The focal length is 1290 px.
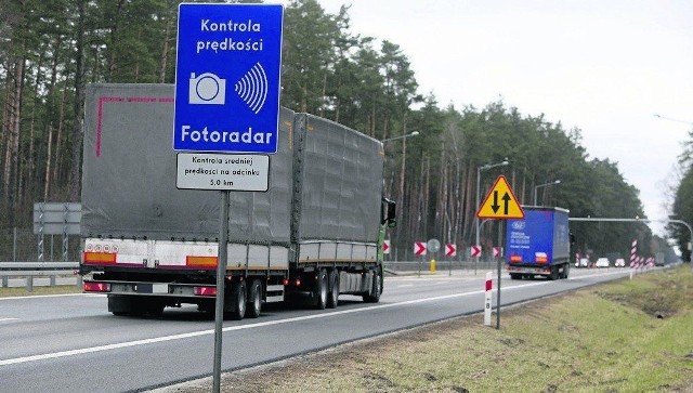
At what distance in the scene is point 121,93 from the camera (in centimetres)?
2291

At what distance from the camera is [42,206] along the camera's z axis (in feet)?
127

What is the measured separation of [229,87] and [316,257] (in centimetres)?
1946

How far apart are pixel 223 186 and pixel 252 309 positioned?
15594 mm

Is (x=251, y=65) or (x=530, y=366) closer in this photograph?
(x=251, y=65)

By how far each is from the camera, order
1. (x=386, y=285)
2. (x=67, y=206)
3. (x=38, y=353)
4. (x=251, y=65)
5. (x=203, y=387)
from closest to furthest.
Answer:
1. (x=251, y=65)
2. (x=203, y=387)
3. (x=38, y=353)
4. (x=67, y=206)
5. (x=386, y=285)

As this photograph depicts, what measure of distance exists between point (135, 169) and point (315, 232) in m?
6.54

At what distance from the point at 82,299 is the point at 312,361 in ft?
51.5

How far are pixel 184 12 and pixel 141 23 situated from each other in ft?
186

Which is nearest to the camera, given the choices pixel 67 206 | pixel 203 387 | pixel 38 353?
pixel 203 387

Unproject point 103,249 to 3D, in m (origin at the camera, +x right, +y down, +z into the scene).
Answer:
(-4.28, 0.93, 22.69)

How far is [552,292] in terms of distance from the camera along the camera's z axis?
154 feet

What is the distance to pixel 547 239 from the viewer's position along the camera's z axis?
64.7m

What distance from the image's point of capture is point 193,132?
9328mm

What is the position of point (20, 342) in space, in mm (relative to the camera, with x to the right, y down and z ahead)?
(-4344, 1945, 17141)

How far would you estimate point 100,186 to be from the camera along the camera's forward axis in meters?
23.1

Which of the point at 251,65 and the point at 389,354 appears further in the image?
the point at 389,354

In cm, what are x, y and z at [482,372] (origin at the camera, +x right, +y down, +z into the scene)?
(175, 227, 1659)

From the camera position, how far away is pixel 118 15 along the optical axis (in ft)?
204

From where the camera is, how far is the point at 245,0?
7038 cm

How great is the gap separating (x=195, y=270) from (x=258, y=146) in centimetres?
1333

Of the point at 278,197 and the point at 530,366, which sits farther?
the point at 278,197

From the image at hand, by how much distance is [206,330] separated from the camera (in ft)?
67.7
